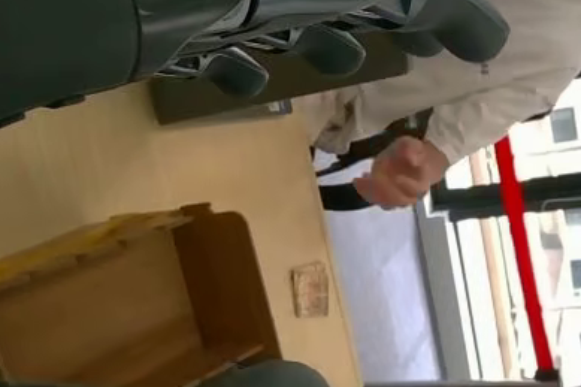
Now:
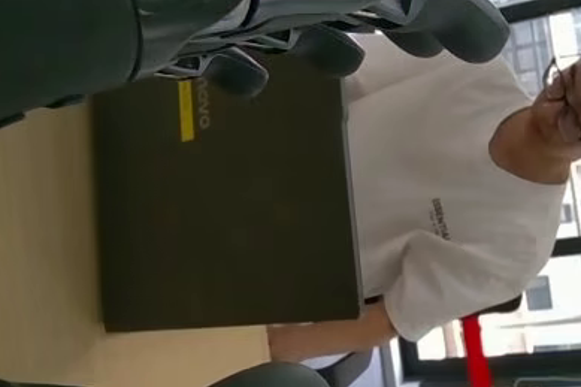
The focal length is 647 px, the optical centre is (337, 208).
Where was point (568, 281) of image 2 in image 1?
out of view
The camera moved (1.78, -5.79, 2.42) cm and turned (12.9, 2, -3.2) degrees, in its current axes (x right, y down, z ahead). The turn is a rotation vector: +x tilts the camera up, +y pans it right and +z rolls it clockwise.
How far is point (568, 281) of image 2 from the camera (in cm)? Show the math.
In image 1: out of view, so can't triangulate
Depth by eye ≈ 271.4 cm
